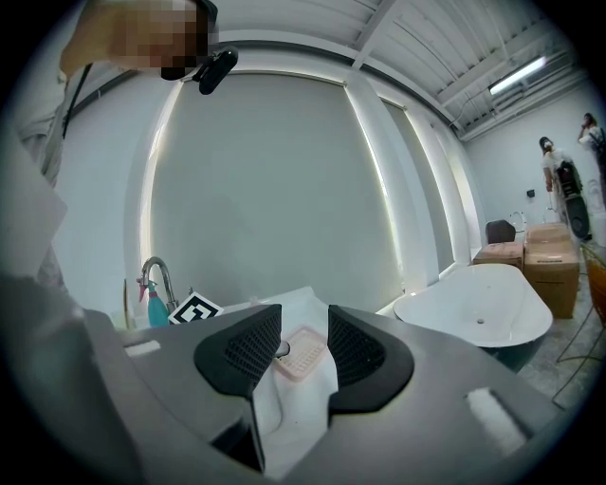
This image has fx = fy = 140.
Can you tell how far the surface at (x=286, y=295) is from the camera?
0.553 m.
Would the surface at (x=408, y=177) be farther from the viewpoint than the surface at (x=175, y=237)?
Yes.
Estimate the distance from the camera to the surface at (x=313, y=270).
Close to 0.729 m.
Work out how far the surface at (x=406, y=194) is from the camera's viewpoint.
Estimated at 0.804 m.
